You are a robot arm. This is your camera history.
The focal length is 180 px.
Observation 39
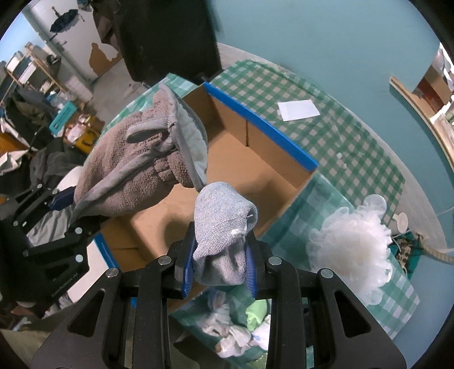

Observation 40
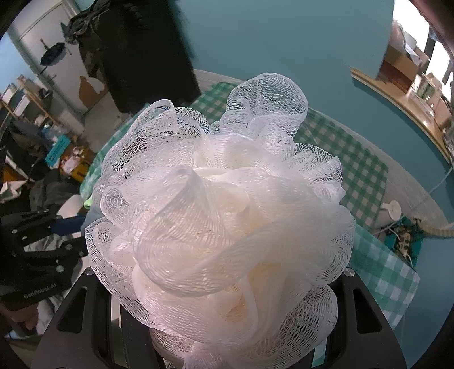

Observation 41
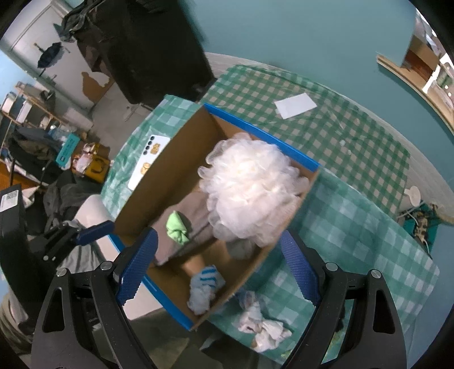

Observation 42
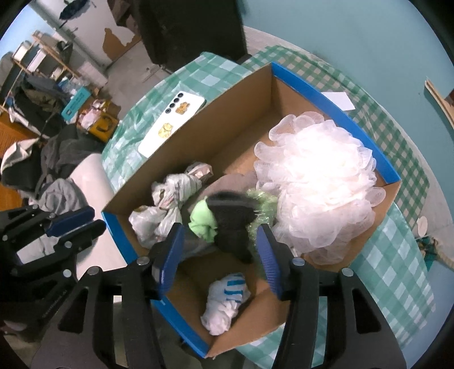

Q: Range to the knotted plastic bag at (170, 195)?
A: approx. 218 mm
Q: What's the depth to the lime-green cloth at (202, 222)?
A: approx. 213 mm
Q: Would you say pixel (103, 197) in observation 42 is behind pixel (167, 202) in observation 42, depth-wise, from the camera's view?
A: yes
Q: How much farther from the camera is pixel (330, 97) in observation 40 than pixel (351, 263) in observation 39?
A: 465 mm
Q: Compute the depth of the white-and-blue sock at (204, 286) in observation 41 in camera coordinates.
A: approx. 250 mm
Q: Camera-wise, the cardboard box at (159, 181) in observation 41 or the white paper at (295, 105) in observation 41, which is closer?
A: the cardboard box
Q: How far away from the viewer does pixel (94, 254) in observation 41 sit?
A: approx. 630 mm
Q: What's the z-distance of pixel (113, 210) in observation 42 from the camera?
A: approx. 202 mm
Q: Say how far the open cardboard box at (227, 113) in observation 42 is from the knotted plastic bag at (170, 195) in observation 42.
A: approx. 131 mm
